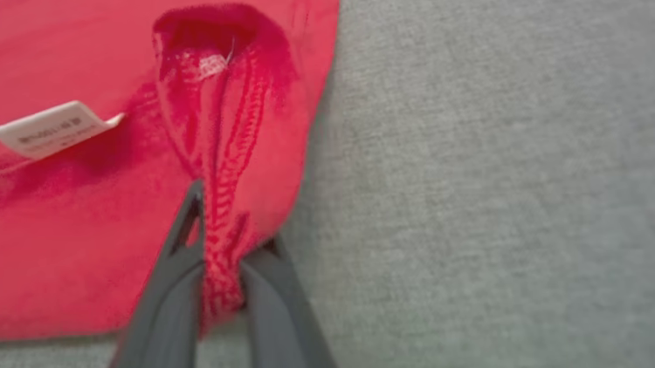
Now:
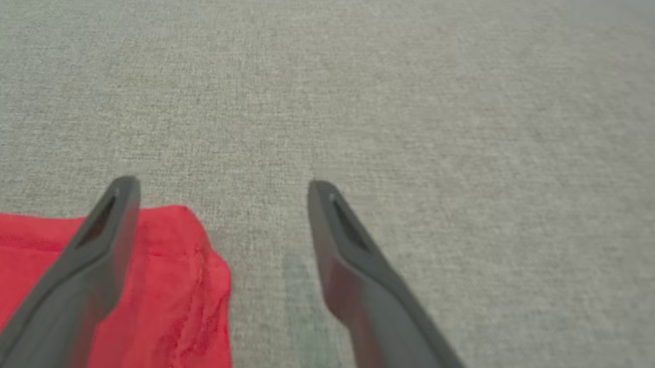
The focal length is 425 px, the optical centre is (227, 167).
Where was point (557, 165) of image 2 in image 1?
out of view
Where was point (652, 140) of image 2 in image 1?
out of view
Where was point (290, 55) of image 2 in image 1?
out of view
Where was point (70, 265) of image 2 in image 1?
on the gripper
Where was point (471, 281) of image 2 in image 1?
out of view
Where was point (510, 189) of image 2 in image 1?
out of view
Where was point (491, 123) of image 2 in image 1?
out of view
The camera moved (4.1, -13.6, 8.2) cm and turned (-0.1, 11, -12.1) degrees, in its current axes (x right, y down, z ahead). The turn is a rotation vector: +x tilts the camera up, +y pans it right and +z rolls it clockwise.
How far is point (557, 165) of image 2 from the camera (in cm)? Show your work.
Same point in image 1: out of view, so can't triangulate
Depth ≈ 15.2 cm
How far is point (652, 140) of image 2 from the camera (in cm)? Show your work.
Same point in image 1: out of view, so can't triangulate
Depth ≈ 16.0 cm
